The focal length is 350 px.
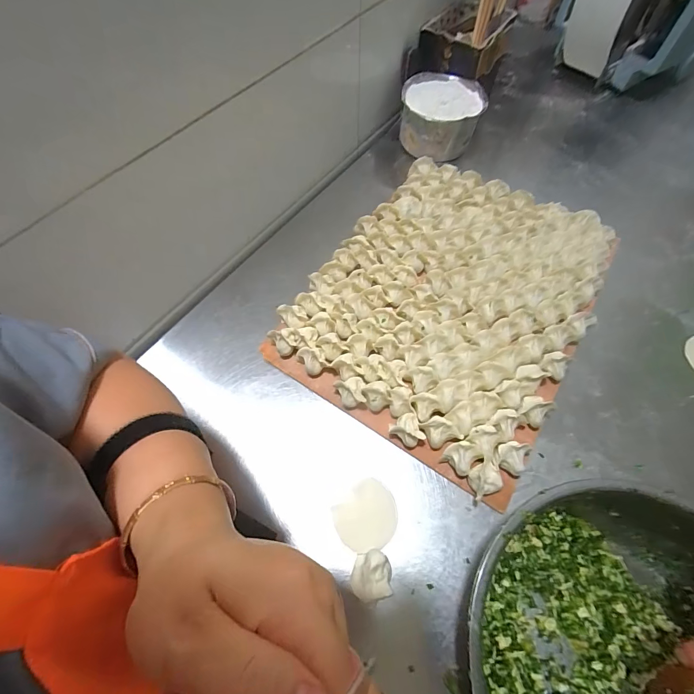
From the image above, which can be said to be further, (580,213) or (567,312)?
(580,213)

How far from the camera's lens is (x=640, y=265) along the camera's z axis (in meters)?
0.54

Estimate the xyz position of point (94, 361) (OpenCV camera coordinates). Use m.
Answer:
(-0.190, 0.011, 0.266)

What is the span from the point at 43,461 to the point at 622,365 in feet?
1.96

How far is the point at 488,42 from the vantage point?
63.2 cm

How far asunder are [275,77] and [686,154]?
2.497 ft

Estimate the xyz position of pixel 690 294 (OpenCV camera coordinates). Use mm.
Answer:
(502, -77, 517)

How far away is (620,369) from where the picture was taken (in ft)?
1.54

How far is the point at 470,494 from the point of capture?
397 mm

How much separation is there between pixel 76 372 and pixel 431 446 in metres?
0.34

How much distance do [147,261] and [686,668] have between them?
0.67 meters

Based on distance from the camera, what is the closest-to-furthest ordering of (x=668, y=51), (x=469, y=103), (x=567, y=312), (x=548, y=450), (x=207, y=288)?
(x=548, y=450) → (x=567, y=312) → (x=207, y=288) → (x=469, y=103) → (x=668, y=51)

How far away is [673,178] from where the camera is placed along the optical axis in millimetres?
637

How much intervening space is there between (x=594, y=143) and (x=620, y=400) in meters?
0.55

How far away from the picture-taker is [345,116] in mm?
665

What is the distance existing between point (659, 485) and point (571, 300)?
23.7cm

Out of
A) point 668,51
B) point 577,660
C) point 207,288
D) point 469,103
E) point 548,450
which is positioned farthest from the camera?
point 668,51

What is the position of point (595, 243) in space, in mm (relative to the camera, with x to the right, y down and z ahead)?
(367, -152, 522)

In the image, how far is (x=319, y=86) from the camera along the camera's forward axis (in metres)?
0.66

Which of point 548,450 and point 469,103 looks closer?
point 548,450

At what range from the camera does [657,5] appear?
0.65 metres

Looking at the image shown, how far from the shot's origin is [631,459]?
41.7 cm

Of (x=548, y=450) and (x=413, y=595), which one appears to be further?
(x=548, y=450)
